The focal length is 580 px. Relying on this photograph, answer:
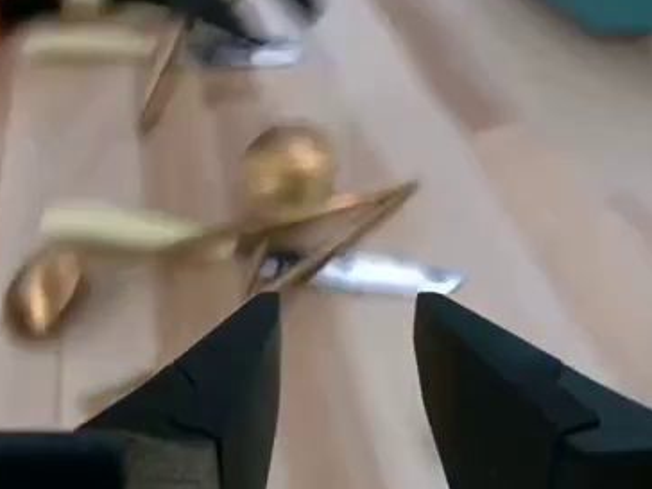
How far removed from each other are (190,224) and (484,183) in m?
0.152

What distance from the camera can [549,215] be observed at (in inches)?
10.99

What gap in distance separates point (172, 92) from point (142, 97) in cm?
2.1

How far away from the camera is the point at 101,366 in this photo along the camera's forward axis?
0.853 ft

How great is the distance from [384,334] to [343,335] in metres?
0.018

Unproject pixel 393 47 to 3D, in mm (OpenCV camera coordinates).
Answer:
(43, -128, 373)

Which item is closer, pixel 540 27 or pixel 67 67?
pixel 540 27

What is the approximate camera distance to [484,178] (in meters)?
0.298

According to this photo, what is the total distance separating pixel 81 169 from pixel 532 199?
255mm

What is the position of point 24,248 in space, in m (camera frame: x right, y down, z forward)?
(-0.164, 0.002, 0.308)

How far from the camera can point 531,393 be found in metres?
0.069

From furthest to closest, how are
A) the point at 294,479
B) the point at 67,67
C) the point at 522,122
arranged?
the point at 67,67
the point at 522,122
the point at 294,479

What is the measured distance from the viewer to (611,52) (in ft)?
1.122

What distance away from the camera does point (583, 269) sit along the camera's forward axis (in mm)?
260

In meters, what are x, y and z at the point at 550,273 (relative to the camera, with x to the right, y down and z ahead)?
(0.099, 0.012, 0.261)

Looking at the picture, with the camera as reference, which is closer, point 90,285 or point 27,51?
point 90,285

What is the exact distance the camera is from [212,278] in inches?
11.08

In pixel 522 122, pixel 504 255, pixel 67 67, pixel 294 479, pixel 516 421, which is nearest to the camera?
pixel 516 421

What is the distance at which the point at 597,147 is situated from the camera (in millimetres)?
301

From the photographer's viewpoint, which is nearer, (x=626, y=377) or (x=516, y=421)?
(x=516, y=421)

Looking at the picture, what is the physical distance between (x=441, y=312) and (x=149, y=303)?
0.210 metres

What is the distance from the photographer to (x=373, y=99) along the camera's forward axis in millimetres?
345

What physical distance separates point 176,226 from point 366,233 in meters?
0.097
